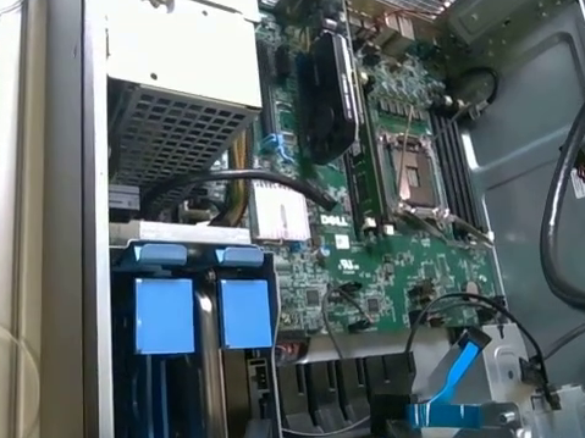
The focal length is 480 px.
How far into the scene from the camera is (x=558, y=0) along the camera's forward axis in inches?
17.32

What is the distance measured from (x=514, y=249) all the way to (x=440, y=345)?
12.6cm

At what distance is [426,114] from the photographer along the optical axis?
0.509 meters

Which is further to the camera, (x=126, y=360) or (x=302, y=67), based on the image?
(x=302, y=67)

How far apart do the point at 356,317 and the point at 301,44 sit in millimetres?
239

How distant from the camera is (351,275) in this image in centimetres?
38.9

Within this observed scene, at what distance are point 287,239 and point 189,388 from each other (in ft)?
0.625

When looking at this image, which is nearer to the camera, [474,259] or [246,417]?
[246,417]

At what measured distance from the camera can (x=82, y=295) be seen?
14.4cm

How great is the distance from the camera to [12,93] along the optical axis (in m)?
0.325

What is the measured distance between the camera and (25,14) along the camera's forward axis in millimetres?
348

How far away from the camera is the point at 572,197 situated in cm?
41.7

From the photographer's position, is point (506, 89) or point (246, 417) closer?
point (246, 417)

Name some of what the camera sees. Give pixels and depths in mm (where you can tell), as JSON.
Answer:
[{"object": "black graphics card", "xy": [326, 95], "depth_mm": 367}, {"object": "drive cage", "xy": [121, 356], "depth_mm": 176}, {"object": "power supply", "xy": [178, 100], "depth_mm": 193}, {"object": "motherboard", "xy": [391, 260], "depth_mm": 417}, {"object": "flat blue data cable", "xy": [453, 370]}]

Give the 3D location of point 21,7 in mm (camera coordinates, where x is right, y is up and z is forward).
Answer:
(-192, 149, 349)

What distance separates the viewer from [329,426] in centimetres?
24.9

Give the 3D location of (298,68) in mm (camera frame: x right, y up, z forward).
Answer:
(5, 128, 420)

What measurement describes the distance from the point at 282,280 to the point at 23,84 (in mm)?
223
